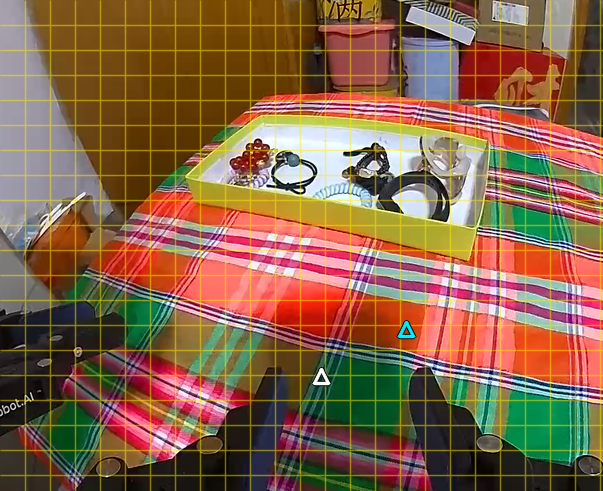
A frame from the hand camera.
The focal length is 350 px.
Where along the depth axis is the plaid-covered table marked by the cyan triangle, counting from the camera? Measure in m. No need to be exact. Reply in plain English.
Depth: 0.22 meters.
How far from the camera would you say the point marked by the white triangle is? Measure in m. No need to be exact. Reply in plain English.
Depth: 0.20 meters.
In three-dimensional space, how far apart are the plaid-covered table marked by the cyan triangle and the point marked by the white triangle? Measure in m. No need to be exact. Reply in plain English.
The distance is about 0.06 meters.
